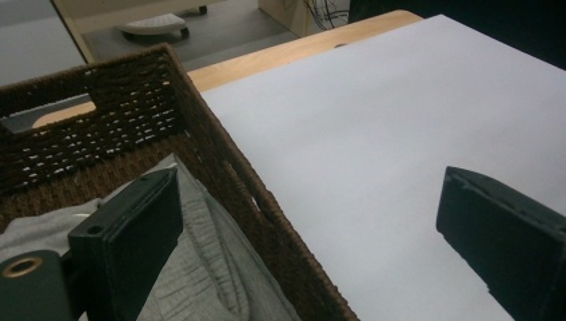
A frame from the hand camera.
Prompt: From the camera's point of view, is the grey folded garment at 200,266 or the point at 522,70 farther away?
Response: the point at 522,70

Prompt: If I'm looking through this camera, how far away is the point at 67,56 (centimetres)?
Response: Estimated at 121.1 cm.

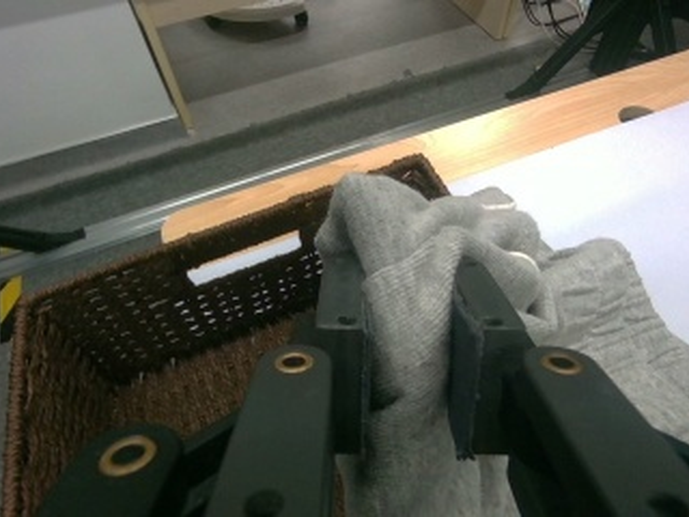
Prompt: From the camera's point of view, is the cloth at 412,313 or the basket at 121,324 farther away?
Response: the basket

Prompt: If I'm looking through this camera, how far away is the point at 444,487 (centimetres)?
Response: Estimated at 9.2 cm.

